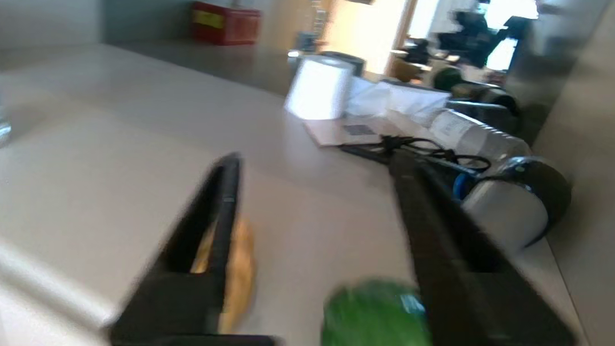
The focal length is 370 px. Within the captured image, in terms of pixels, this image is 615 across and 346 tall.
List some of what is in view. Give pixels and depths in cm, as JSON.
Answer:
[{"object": "potato", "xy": [240, 274], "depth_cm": 23.6}, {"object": "pepper", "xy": [375, 328], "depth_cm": 18.2}]

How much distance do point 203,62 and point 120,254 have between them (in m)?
0.66

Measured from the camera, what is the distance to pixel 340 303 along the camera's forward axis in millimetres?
206

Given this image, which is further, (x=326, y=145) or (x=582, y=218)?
(x=326, y=145)

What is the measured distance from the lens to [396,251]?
0.36 metres

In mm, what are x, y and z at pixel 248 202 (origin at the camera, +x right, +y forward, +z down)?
(-61, 378, 30)

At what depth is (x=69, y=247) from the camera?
27.1 cm

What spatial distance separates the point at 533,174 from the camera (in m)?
0.39

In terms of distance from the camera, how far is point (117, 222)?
1.004ft

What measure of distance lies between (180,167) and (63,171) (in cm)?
11.5

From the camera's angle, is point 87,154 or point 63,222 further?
point 87,154

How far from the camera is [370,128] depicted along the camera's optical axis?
0.61 meters

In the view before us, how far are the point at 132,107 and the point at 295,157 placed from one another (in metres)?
0.26

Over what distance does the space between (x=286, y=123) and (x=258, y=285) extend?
359mm

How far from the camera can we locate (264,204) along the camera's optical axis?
0.38 meters

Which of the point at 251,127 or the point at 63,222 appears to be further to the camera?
the point at 251,127

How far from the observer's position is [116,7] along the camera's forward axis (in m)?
0.84

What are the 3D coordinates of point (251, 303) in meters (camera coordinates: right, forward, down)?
(-0.041, 0.263, 0.094)
